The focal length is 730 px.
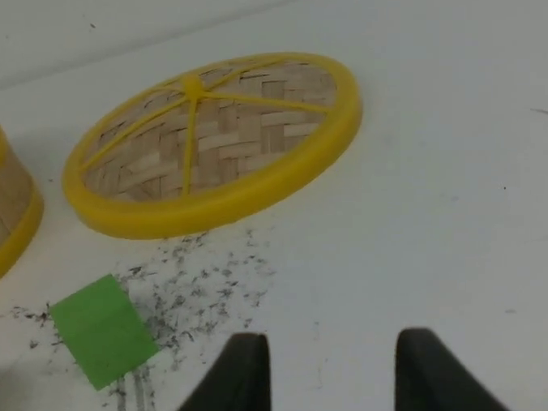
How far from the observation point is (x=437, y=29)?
590mm

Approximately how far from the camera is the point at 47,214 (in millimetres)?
530

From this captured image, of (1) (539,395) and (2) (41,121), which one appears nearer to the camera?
(1) (539,395)

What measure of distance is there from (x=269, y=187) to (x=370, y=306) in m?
0.121

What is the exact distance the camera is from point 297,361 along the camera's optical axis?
33.6 centimetres

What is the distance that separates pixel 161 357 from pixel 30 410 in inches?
2.67

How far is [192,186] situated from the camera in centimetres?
45.5

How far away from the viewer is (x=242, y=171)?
454 mm

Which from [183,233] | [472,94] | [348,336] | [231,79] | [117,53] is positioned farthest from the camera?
[117,53]

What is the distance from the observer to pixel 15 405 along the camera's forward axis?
0.372 meters

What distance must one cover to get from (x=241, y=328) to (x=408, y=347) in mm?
263

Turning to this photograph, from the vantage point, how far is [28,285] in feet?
1.506

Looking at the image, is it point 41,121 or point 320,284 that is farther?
point 41,121

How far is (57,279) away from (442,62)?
0.310 metres

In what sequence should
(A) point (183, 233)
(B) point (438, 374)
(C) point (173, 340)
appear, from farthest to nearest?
(A) point (183, 233), (C) point (173, 340), (B) point (438, 374)

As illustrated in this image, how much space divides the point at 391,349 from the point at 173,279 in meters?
0.145

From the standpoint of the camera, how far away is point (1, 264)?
1.560ft

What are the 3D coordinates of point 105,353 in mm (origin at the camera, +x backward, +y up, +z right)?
(-357, -71, -80)

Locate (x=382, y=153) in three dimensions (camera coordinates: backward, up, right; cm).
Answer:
(-46.1, 3.3, 6.8)

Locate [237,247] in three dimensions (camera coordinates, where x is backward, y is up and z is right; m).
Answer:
(-0.424, -0.024, -0.021)

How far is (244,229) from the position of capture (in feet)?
1.431

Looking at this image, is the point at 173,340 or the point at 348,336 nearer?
the point at 348,336

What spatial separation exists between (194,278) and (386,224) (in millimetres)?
111
